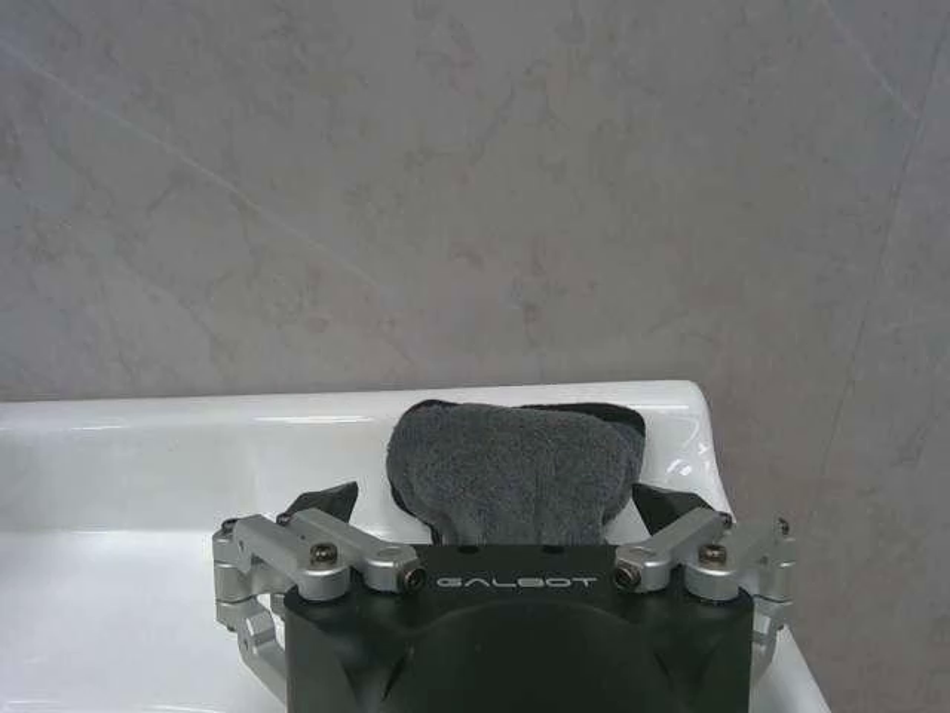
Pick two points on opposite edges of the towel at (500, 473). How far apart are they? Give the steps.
Physical size ~ 10.4 cm
Edges: (386, 471), (638, 476)
Size in the image = sqrt((638 - 386)**2 + (476 - 471)**2) = 252 px
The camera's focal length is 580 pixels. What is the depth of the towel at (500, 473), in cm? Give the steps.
Distance from the camera = focal length * physical size / size in the image = 580 * 10.4 / 252 = 23.9 cm
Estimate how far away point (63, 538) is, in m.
0.304
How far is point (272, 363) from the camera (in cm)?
29.0
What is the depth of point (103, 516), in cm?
30.2
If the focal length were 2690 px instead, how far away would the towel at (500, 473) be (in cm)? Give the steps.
Distance from the camera = focal length * physical size / size in the image = 2690 * 10.4 / 252 = 111.0 cm
